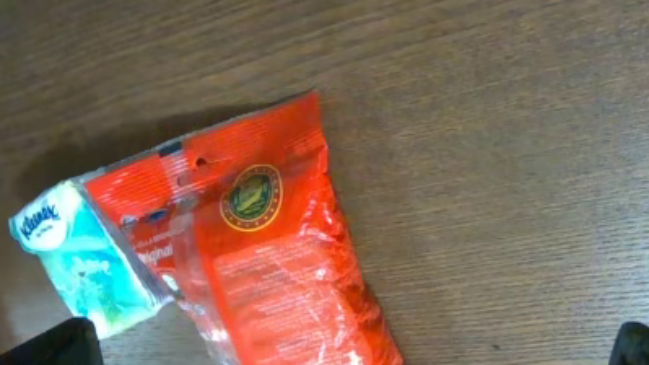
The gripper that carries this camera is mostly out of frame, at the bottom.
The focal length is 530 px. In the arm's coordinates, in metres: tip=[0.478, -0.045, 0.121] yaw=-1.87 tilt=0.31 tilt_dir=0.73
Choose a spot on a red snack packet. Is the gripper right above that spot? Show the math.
Red snack packet: at (222, 197)
Where the gripper would land: (439, 159)
Error right in the picture ~ -0.085 m
Error up in the picture ~ -0.017 m
Picture right, in the arm's axes = (cos(yaw), sin(yaw)) = (cos(-1.87), sin(-1.87)) = (-0.295, -0.956)
Picture up, in the arm's axes = (-sin(yaw), cos(yaw)) = (0.956, -0.295)
Move = error right * picture right + error up * picture up = -0.085 * (-0.295, -0.956) + (-0.017) * (0.956, -0.295) = (0.009, 0.086) m
Goal = tip + move = (0.478, -0.045) + (0.009, 0.086) = (0.487, 0.041) m
Length of the move = sqrt(0.009**2 + 0.086**2) = 0.086 m
Lined up (within 0.02 m)? 0.086 >= 0.02, so no
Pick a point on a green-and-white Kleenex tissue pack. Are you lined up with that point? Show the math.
Green-and-white Kleenex tissue pack: at (114, 294)
Where the gripper would land: (439, 159)
Error right in the picture ~ -0.141 m
Error up in the picture ~ -0.066 m
Picture right, in the arm's axes = (cos(yaw), sin(yaw)) = (cos(-1.87), sin(-1.87)) = (-0.295, -0.956)
Picture up, in the arm's axes = (-sin(yaw), cos(yaw)) = (0.956, -0.295)
Move = error right * picture right + error up * picture up = -0.141 * (-0.295, -0.956) + (-0.066) * (0.956, -0.295) = (-0.022, 0.154) m
Goal = tip + move = (0.478, -0.045) + (-0.022, 0.154) = (0.456, 0.109) m
Length of the move = sqrt((-0.022)**2 + 0.154**2) = 0.156 m
Lined up (within 0.02 m)? 0.156 >= 0.02, so no
